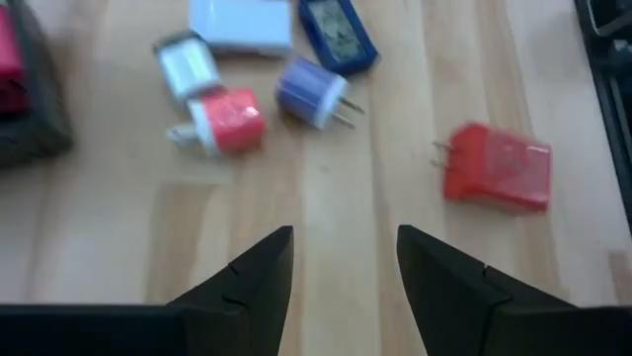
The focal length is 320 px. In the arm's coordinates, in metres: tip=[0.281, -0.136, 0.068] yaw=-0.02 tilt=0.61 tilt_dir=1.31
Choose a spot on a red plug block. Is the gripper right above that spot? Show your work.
Red plug block: pixel (496, 167)
Spot straight below the gripper: (314, 247)
Error right in the image ≈ 0.104 m
Error up in the image ≈ 0.044 m
Image right, in the arm's axes = (cos(yaw), sin(yaw)) = (cos(-0.02), sin(-0.02)) = (1.000, -0.020)
Image up, in the arm's axes = (-sin(yaw), cos(yaw)) = (0.020, 1.000)
Move = error right * image right + error up * image up = 0.104 * (1.000, -0.020) + 0.044 * (0.020, 1.000) = (0.105, 0.042) m
New position = tip + move = (0.281, -0.136) + (0.105, 0.042) = (0.386, -0.094) m
Length of the move = sqrt(0.105^2 + 0.042^2) = 0.113 m
Lined up (within 0.02 m)? 0.113 >= 0.02, so no
